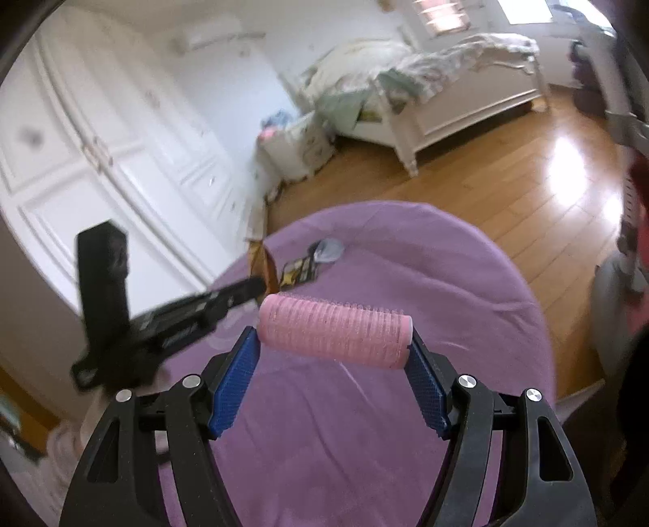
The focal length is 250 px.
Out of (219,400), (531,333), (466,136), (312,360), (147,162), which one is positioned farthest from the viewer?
(466,136)

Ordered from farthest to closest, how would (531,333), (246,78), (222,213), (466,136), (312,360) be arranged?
1. (246,78)
2. (466,136)
3. (222,213)
4. (312,360)
5. (531,333)

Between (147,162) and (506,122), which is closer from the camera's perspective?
(147,162)

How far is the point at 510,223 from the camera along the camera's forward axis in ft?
2.838

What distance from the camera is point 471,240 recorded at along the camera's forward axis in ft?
0.779

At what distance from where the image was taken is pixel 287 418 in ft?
0.696

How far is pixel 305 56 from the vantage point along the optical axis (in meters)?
2.395

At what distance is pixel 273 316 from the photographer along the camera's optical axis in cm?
12.4

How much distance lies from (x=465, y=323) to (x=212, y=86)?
3.155 metres

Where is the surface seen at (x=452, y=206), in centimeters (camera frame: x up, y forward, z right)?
(32.3, 113.3, 64.6)

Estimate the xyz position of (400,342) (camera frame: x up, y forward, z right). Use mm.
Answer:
(-33, 106, 34)

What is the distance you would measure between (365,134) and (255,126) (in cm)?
139.2

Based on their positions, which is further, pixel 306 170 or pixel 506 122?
pixel 306 170

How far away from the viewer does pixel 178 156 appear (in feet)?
3.616

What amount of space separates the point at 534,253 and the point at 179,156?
1754 mm

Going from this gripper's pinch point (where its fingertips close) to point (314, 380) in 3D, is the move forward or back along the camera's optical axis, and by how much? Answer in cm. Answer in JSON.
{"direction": "forward", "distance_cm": 10.0}

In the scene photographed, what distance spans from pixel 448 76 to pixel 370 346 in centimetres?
177.0

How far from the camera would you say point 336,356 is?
0.115m

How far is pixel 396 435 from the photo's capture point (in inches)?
6.23

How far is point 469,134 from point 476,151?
1.126 feet

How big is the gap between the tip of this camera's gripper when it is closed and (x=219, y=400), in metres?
0.070

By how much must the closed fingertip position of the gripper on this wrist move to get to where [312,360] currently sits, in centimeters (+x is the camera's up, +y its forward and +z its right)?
(-5.7, 11.9, -1.5)

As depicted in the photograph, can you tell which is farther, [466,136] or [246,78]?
[246,78]

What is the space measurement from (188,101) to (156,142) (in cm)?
129.0

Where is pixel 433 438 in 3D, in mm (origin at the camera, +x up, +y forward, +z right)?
(-123, 141, 79)

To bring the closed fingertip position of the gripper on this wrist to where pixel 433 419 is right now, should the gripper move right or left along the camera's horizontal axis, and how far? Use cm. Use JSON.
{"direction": "right", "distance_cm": 3.7}

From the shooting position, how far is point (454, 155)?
1.456m
